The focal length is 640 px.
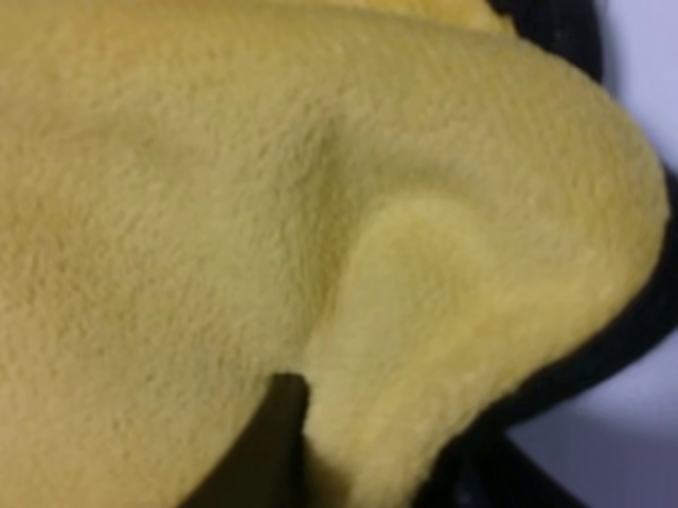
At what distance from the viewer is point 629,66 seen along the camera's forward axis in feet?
0.353

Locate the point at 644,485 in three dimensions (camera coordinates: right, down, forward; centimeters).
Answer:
(5.9, 4.5, 12.6)

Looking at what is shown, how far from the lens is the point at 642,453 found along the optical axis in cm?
12.5

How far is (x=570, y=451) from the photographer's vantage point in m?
0.124

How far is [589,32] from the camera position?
104 millimetres

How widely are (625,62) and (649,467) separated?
2.98 inches

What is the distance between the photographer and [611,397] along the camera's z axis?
4.79 inches

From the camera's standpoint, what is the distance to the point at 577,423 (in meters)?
0.123

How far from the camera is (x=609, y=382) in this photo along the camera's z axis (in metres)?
0.121

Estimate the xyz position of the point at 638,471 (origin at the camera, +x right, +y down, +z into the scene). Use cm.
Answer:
(5.7, 4.2, 12.5)

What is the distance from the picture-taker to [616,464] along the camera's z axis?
4.92 inches

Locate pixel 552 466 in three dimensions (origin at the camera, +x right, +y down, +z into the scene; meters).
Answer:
(0.040, 0.040, 0.124)

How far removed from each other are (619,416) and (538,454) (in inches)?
0.66

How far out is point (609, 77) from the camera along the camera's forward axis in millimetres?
108
